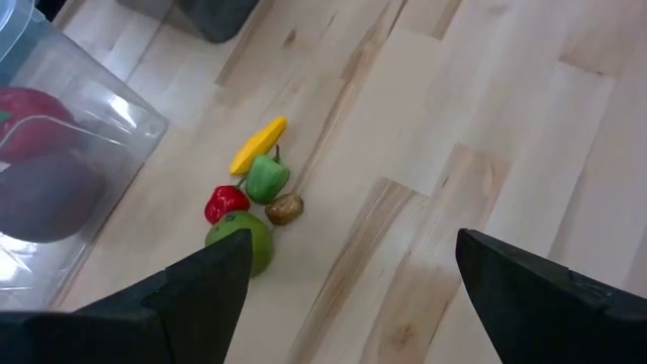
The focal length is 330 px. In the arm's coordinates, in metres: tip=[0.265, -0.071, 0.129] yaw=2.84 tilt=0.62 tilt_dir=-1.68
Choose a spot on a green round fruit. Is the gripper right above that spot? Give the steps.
Green round fruit: pixel (261, 243)
Spot straight below the gripper: (367, 257)
Error right in the picture: about -0.072 m
Error up in the picture: about 0.009 m
Picture right, in the arm's axes = (cos(yaw), sin(yaw)) = (cos(2.84), sin(2.84)) = (-0.955, 0.297)
Picture up, in the arm's axes = (-sin(yaw), cos(yaw)) = (-0.297, -0.955)
Move = error right * picture right + error up * picture up = -0.072 * (-0.955, 0.297) + 0.009 * (-0.297, -0.955) = (0.066, -0.030) m
New position = tip + move = (0.265, -0.071) + (0.066, -0.030) = (0.331, -0.101) m
Distance to move = sqrt(0.066^2 + (-0.030)^2) = 0.072 m
Lined up (within 0.02 m)? 0.072 >= 0.02, so no
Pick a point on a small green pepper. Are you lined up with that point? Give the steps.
Small green pepper: pixel (265, 177)
Spot straight below the gripper: (367, 257)
Error right in the picture: about -0.074 m
Error up in the picture: about 0.059 m
Picture right, in the arm's axes = (cos(yaw), sin(yaw)) = (cos(2.84), sin(2.84)) = (-0.955, 0.297)
Picture up, in the arm's axes = (-sin(yaw), cos(yaw)) = (-0.297, -0.955)
Move = error right * picture right + error up * picture up = -0.074 * (-0.955, 0.297) + 0.059 * (-0.297, -0.955) = (0.053, -0.078) m
New position = tip + move = (0.265, -0.071) + (0.053, -0.078) = (0.318, -0.149) m
Distance to move = sqrt(0.053^2 + (-0.078)^2) = 0.094 m
Lined up (within 0.02 m)? 0.094 >= 0.02, so no
